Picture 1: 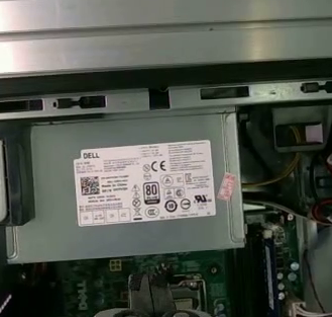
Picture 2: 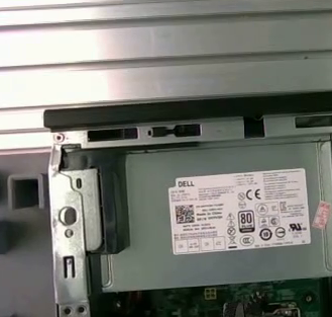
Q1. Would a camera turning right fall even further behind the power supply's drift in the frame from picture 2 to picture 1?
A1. yes

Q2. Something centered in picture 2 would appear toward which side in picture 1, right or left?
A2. left

